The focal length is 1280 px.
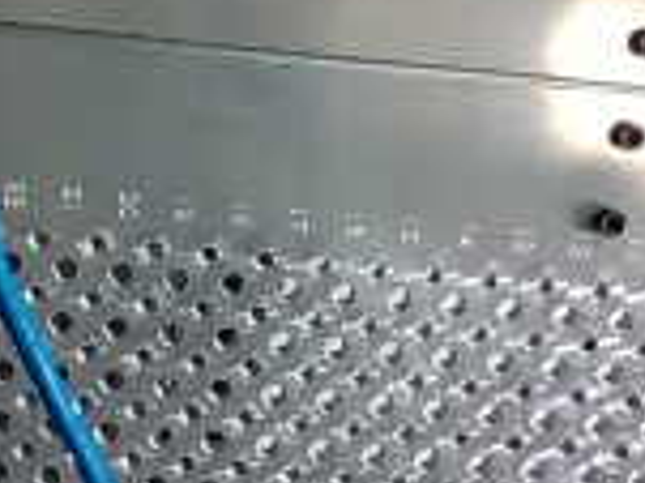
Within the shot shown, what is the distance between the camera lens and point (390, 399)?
0.471 meters

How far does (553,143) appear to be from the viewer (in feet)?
1.510

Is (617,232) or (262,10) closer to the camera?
(262,10)

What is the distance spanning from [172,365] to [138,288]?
3.1cm

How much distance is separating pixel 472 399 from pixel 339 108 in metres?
0.116

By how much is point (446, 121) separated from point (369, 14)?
45 mm

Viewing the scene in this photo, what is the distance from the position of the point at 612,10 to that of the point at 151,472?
0.222 metres

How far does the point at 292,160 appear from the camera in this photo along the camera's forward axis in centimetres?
44.7

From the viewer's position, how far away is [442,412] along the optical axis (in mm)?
476

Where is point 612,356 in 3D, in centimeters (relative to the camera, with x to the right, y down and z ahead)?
(10.3, 4.2, 48.0)

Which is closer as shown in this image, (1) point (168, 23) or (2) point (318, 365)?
(1) point (168, 23)

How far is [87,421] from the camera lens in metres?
0.452

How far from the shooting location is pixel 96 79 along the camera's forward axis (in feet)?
1.415

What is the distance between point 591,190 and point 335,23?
0.349 ft

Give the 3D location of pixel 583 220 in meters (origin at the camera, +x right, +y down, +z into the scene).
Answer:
(0.089, -0.006, 0.467)

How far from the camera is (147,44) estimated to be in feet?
1.418

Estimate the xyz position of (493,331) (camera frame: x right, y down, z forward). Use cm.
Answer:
(6.0, 3.2, 47.0)

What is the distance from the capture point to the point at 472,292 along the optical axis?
46.6 centimetres

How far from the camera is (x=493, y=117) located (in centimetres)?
45.5

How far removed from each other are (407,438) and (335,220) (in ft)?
0.283

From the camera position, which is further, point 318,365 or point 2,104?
point 318,365
